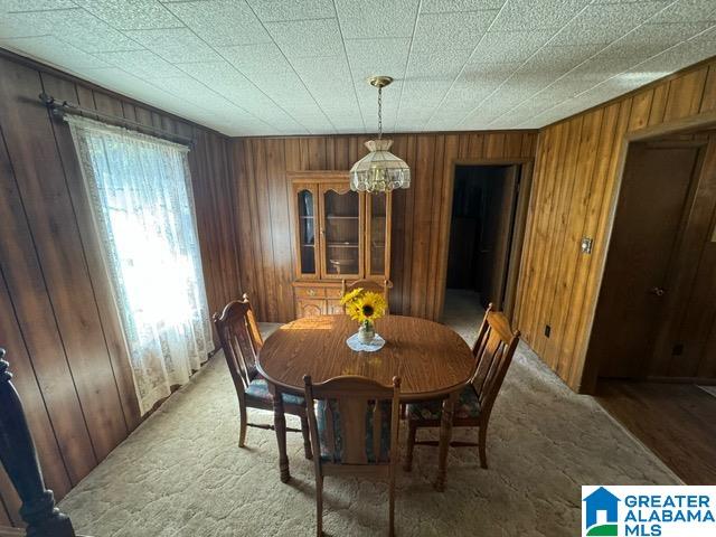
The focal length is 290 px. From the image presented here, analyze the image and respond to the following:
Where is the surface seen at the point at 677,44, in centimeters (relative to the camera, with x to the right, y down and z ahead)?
(150, -105, 136)

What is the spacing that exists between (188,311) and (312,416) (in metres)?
1.85

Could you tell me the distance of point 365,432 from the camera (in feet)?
4.22

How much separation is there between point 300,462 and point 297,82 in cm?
238

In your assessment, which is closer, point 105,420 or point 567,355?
point 105,420

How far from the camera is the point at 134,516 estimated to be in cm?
151

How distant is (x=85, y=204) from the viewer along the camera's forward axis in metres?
1.73

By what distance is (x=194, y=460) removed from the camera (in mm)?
1834

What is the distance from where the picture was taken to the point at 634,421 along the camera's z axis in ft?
6.97

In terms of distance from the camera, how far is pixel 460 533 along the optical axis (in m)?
1.42

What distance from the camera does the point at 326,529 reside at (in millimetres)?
1441

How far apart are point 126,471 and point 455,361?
2.09 meters

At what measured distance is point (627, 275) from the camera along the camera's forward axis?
96.1 inches

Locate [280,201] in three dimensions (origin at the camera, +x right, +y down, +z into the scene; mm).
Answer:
(-941, -806, 3490)

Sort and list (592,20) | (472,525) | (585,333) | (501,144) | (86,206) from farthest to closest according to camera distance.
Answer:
(501,144), (585,333), (86,206), (472,525), (592,20)

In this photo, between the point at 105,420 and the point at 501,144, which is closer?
the point at 105,420

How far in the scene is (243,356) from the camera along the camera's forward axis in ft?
6.35

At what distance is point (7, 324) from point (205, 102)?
1790mm

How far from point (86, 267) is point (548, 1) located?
2.63 m

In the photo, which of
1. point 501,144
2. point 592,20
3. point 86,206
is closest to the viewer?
point 592,20

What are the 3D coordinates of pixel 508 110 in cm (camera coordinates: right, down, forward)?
(125, -131, 239)

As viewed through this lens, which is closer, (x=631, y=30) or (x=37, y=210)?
(x=631, y=30)

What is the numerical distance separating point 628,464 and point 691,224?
1919 mm
